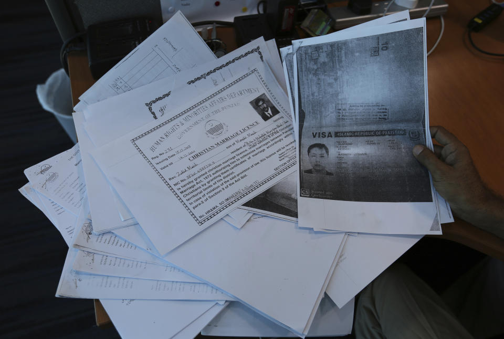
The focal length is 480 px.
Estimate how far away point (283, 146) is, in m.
0.737
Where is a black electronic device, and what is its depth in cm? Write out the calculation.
Location: (115, 41)
Edge pixels: (88, 59), (150, 19)
Size in the image = √((150 − 88)² + (59 − 19)²) = 74 px
Real size ≈ 12.1 cm
Depth = focal length × real size ÷ size in the image = 480 × 12.1 ÷ 74 = 78.5 cm
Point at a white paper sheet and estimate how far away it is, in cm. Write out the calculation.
Location: (198, 156)
Edge pixels: (126, 203), (285, 110)
Size in the image = √((285 − 126)² + (203 − 110)²) = 184 px
Real size ≈ 27.1 cm
Depth = focal length × real size ÷ size in the image = 480 × 27.1 ÷ 184 = 70.7 cm
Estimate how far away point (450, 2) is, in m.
0.899
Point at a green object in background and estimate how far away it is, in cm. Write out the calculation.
Location: (316, 23)
Edge pixels: (301, 27), (331, 19)
Size in the image = √((331 − 301)² + (27 − 19)²) = 31 px
Real size ≈ 5.5 cm
Depth = focal length × real size ÷ size in the image = 480 × 5.5 ÷ 31 = 85.2 cm
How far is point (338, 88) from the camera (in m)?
0.722
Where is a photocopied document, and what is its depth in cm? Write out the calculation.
Location: (364, 131)
Edge pixels: (363, 29), (369, 232)
Size in the image = √((369 − 363)² + (232 − 29)²) = 203 px
Real size ≈ 30.0 cm
Depth = focal length × real size ÷ size in the image = 480 × 30.0 ÷ 203 = 70.9 cm
